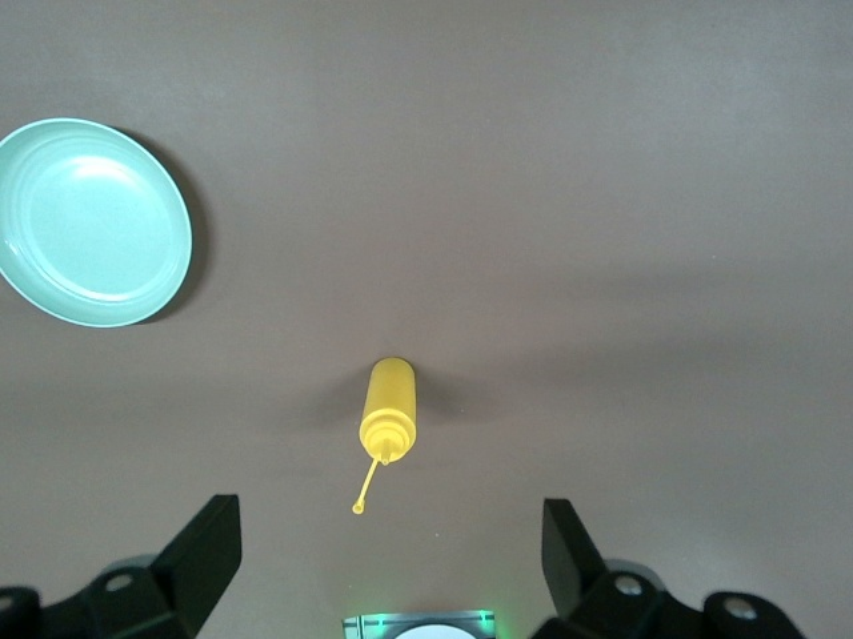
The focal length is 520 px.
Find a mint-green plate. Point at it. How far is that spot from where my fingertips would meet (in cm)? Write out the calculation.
Where the fingertips would meet: pixel (395, 509), depth ≈ 16.4 cm
Mint-green plate: pixel (96, 249), depth ≈ 51.5 cm
Ahead = object depth - fingertip depth = 51.5 - 16.4 = 35.1 cm
Right of the fingertips ≈ -32.5 cm
Down from the fingertips ≈ -13.3 cm
Distance = sqrt(ahead^2 + right^2 + down^2) = sqrt(35.1^2 + (-32.5)^2 + (-13.3)^2) = 49.7 cm
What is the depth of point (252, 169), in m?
0.50
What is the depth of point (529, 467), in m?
0.61
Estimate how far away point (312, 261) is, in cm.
53.0
